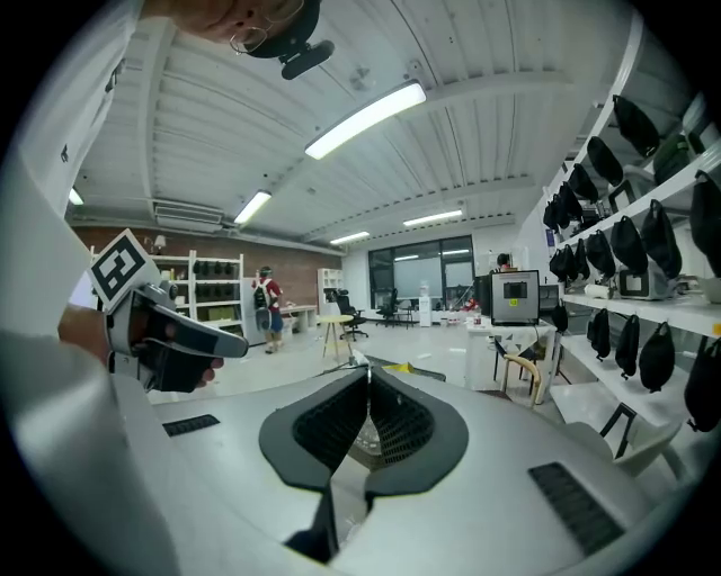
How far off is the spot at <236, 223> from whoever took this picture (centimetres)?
Maybe 318.5 centimetres.
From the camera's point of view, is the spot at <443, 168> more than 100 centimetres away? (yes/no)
yes
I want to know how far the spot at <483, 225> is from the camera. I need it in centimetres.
Estimated at 392.0 centimetres.
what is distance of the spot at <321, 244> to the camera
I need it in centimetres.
553.0 centimetres or so.
